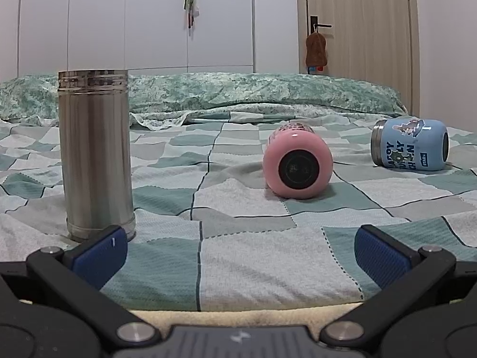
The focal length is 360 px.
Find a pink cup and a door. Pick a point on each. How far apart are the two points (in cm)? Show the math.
Pink cup: pixel (297, 162), depth ≈ 39.3 cm
Door: pixel (353, 3), depth ≈ 229.4 cm
Offset across the image ≈ 122.0 cm
Depth offset = 229.4 - 39.3 = 190.1 cm
Total distance = √(offset across the image² + depth offset²) = √(122.0² + 190.1²) = 225.9 cm
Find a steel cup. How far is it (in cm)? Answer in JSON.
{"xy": [95, 153], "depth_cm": 27.0}
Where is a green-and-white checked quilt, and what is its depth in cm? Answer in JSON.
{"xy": [243, 247], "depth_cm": 26.9}
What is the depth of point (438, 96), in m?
2.210
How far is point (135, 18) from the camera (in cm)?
222.4
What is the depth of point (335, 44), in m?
2.325
